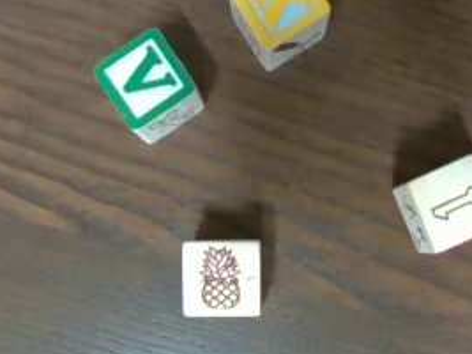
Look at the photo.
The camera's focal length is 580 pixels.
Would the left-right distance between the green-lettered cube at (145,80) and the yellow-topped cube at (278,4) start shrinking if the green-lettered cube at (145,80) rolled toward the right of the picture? yes
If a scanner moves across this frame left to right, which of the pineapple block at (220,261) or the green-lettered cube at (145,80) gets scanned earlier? the green-lettered cube
